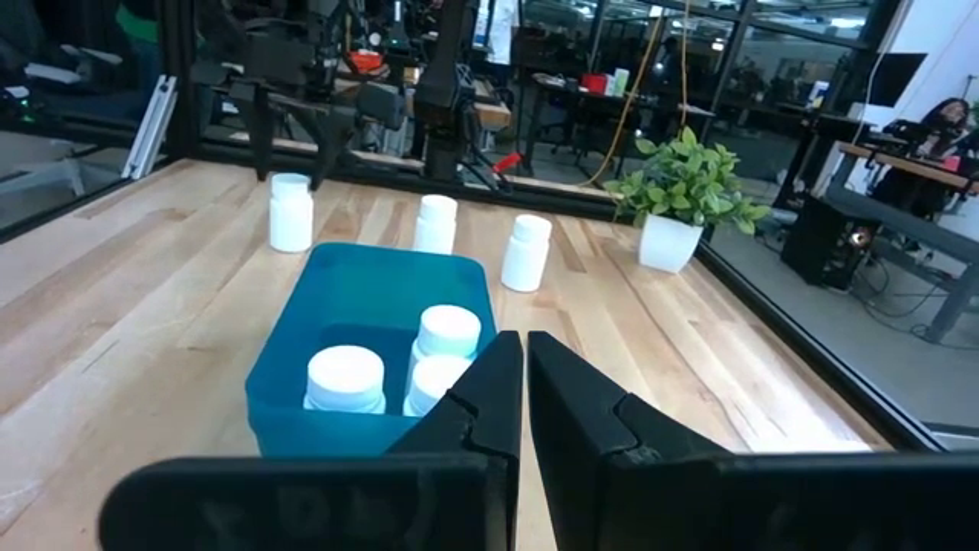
how far apart the white pot located at column 670, row 238 and the bottle located at column 525, row 259
Report lengths in inches. Return JSON.
=> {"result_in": 8.1}
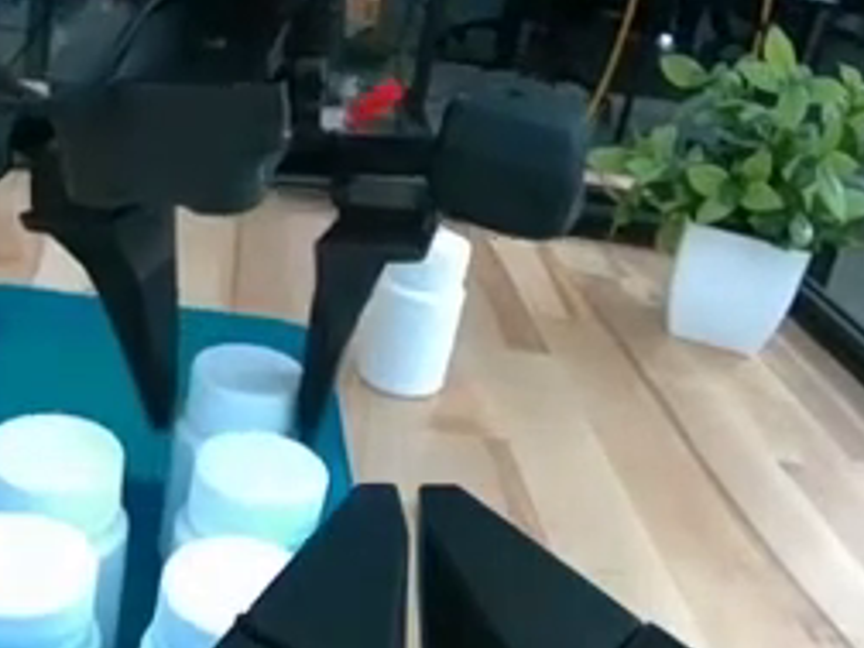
how far apart the white pot located at column 732, row 289 and the bottle located at column 8, row 612
Report lengths in inches. Return JSON.
=> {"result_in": 18.7}
